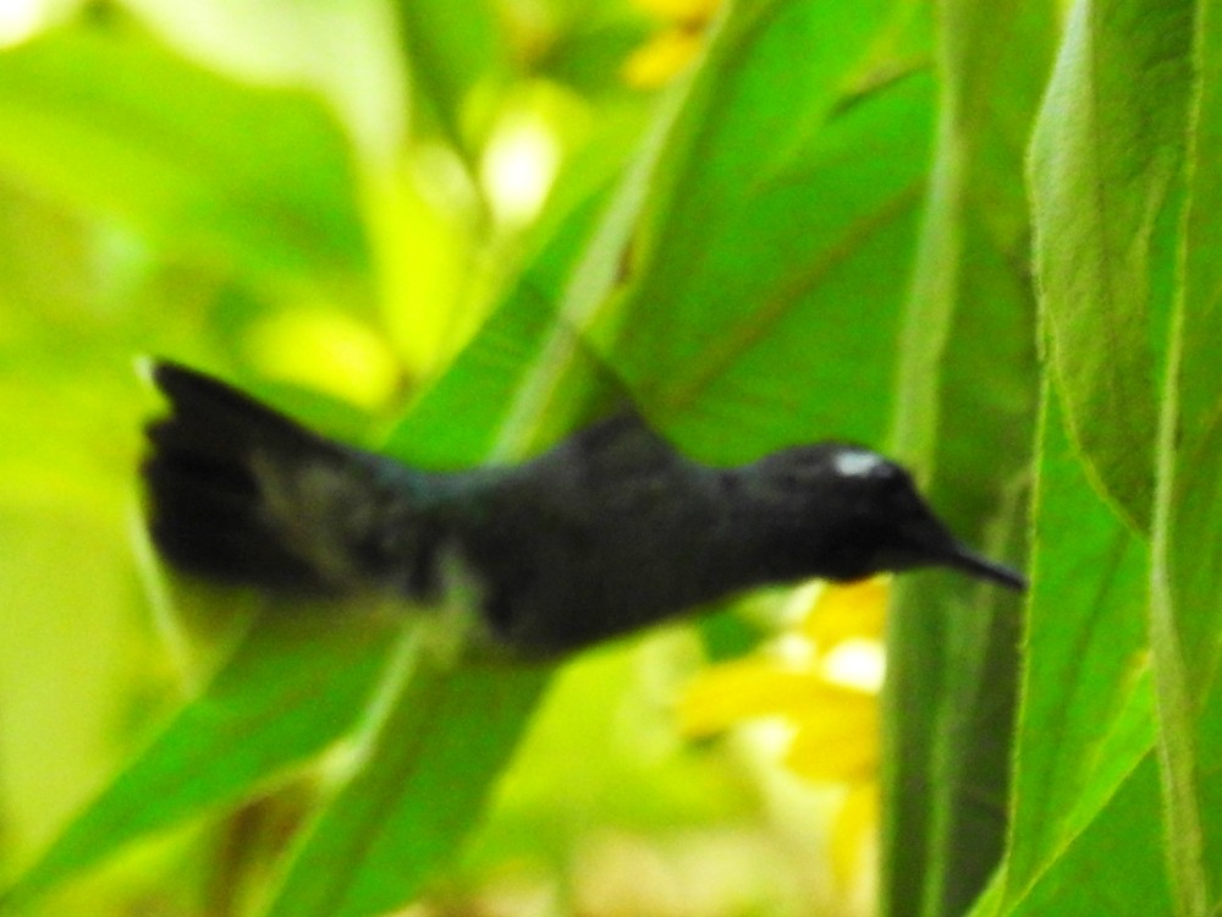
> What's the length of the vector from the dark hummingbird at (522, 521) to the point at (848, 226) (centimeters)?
roughly 6.6 cm
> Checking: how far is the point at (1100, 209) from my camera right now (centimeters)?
roughly 20.0 cm
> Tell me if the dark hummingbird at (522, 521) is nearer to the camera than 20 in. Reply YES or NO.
YES
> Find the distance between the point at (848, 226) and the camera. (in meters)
roughly 0.285 m
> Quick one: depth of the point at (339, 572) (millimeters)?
roughly 250 mm
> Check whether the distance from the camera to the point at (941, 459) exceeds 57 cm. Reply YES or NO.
NO
